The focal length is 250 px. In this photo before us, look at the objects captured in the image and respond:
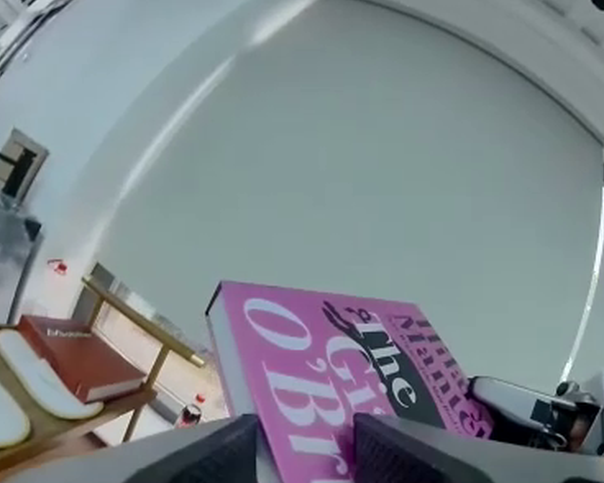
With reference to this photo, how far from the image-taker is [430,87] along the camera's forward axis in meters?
0.879

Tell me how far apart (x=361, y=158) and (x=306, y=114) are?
0.847 ft

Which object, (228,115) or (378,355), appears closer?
(378,355)

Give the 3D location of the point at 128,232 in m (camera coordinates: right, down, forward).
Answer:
(-0.586, -0.053, 0.758)

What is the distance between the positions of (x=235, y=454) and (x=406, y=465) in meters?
0.055

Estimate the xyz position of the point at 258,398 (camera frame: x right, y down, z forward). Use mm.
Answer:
(-18, 61, 84)

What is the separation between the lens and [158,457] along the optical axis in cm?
4.3

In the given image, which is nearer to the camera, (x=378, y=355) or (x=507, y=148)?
(x=378, y=355)

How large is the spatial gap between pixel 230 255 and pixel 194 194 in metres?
0.250

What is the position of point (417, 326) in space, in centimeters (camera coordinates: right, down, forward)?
(8.7, 6.0, 16.6)

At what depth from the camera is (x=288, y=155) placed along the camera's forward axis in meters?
0.807

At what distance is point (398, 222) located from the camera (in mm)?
719

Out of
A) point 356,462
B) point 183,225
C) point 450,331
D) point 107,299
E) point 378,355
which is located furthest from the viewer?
point 183,225

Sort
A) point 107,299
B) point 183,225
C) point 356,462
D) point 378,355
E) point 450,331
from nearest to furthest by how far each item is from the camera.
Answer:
point 356,462 → point 378,355 → point 107,299 → point 450,331 → point 183,225

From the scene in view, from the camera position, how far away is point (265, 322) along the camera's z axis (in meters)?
0.109

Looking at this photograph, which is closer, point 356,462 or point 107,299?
point 356,462

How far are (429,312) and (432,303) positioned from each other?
0.100ft

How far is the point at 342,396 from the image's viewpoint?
98 mm

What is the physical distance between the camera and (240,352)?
94 millimetres

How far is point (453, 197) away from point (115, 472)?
0.902 m

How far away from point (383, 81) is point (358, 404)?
1.099 m

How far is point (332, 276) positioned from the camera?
67.7cm

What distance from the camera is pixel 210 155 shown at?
0.824 metres
